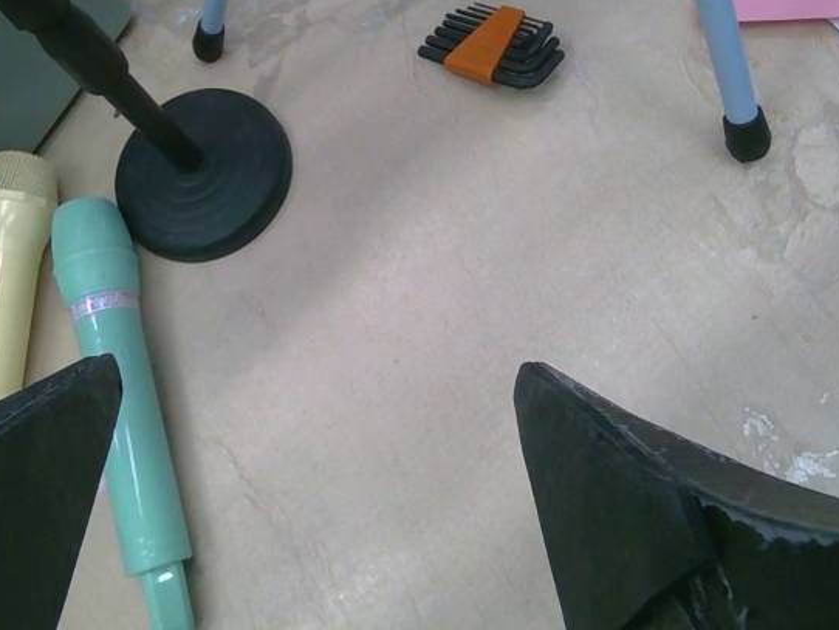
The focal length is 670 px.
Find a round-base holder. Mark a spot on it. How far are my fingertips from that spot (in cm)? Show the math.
Where the fingertips would meet: at (315, 372), depth ≈ 14.8 cm
Round-base holder: at (197, 212), depth ≈ 38.1 cm
Forward = object depth − fingertip depth = 38.1 − 14.8 = 23.3 cm
Right of the fingertips ≈ -7.9 cm
Down from the fingertips ≈ -5.2 cm
Distance = √(forward² + right² + down²) = √(23.3² + (-7.9)² + (-5.2)²) = 25.1 cm
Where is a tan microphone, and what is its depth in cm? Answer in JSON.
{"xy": [14, 197], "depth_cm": 38.2}
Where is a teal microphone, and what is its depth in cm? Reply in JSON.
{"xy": [96, 265], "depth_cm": 36.0}
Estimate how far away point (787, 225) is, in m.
0.32
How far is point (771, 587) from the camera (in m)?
0.06
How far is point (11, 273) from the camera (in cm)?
37.9
